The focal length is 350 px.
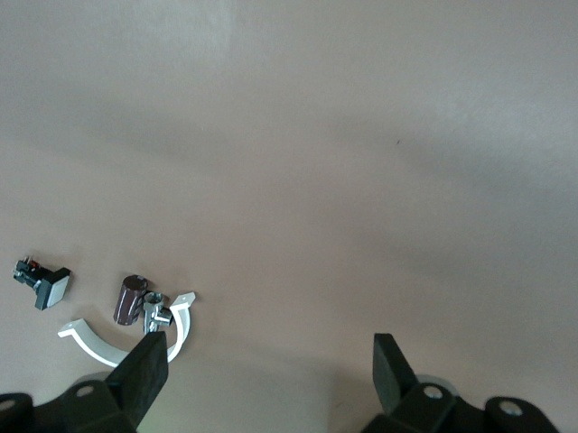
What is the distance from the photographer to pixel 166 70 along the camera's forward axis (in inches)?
13.69

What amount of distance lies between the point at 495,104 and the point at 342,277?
24.4cm

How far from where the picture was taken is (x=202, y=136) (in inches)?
14.60

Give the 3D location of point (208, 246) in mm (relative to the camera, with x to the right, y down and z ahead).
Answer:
(-101, 32, 422)

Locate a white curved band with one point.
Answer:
[103,350]

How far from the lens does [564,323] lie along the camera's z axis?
0.428 meters

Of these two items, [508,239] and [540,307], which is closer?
[508,239]

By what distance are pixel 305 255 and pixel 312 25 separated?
0.794 ft

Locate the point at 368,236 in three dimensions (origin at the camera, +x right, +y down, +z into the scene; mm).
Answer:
(88, 19, 401)

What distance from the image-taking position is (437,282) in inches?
16.45

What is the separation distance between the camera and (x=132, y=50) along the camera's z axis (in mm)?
343

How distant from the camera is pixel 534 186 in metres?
0.366

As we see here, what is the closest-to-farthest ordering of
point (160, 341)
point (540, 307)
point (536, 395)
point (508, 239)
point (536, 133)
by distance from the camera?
point (160, 341), point (536, 133), point (508, 239), point (540, 307), point (536, 395)

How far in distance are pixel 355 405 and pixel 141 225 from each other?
38.9cm

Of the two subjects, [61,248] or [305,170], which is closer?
[305,170]

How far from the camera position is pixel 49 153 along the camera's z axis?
1.281 ft

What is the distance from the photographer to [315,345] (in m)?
0.467

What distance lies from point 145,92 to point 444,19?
0.296m
